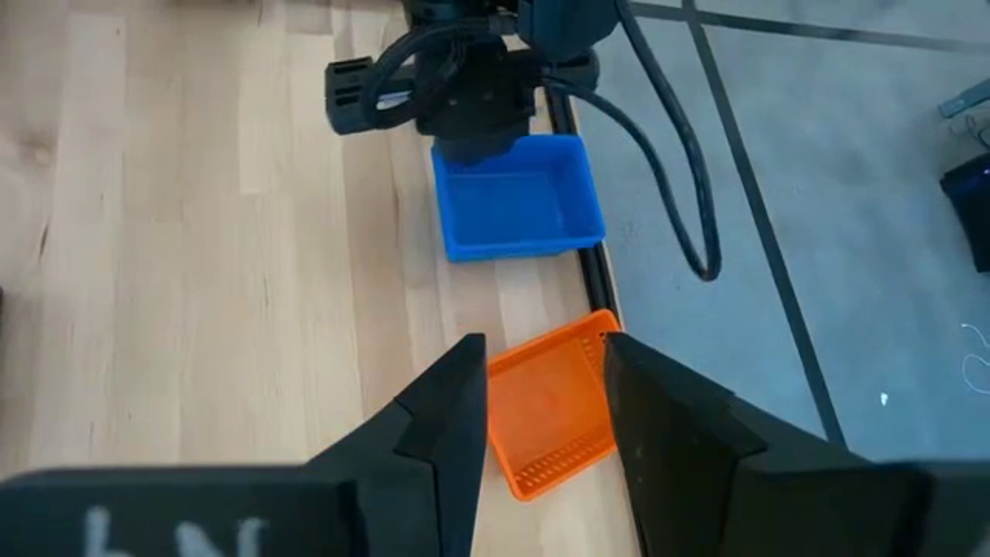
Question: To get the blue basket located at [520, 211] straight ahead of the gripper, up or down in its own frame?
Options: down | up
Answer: down

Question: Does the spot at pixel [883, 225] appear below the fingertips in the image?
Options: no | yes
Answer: no

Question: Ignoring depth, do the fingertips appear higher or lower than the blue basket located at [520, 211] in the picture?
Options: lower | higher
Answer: lower

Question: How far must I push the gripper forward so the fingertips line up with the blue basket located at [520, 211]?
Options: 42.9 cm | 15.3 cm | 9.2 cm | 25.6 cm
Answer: 42.9 cm

